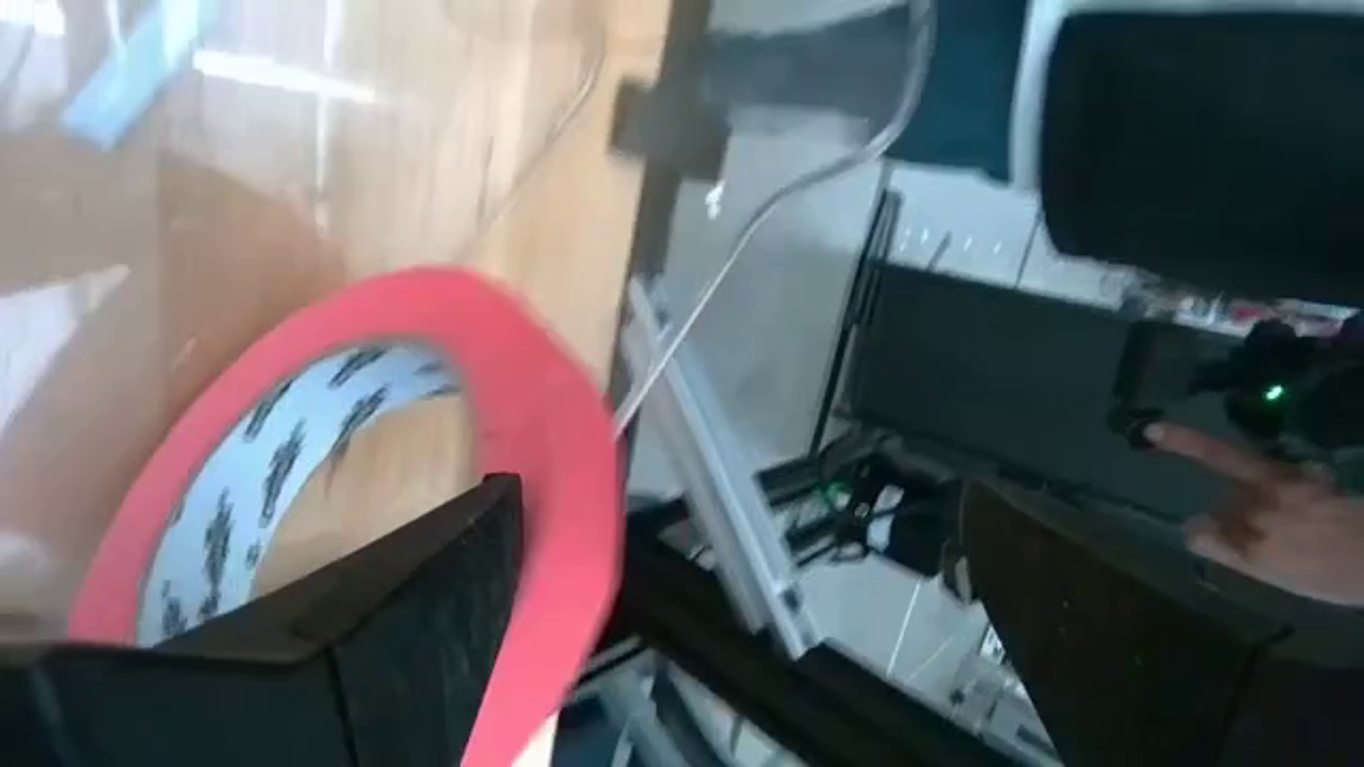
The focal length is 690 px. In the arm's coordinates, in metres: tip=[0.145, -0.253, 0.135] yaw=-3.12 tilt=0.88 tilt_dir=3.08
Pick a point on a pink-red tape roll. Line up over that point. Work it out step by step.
Pink-red tape roll: at (386, 301)
Where the gripper would land: (350, 336)
Error right in the picture: about -0.009 m (as if seen from straight overhead; perspective puts the point's pixel right of the landing spot)
Error up in the picture: about 0.019 m
Picture right, in the arm's axes = (cos(yaw), sin(yaw)) = (cos(-3.12), sin(-3.12)) = (-1.000, -0.022)
Picture up, in the arm's axes = (-sin(yaw), cos(yaw)) = (0.022, -1.000)
Move = error right * picture right + error up * picture up = -0.009 * (-1.000, -0.022) + 0.019 * (0.022, -1.000) = (0.009, -0.019) m
New position = tip + move = (0.145, -0.253) + (0.009, -0.019) = (0.154, -0.272) m
Length of the move = sqrt(0.009^2 + (-0.019)^2) = 0.021 m
Lined up before the move (within 0.02 m)? 0.021 >= 0.02, so no
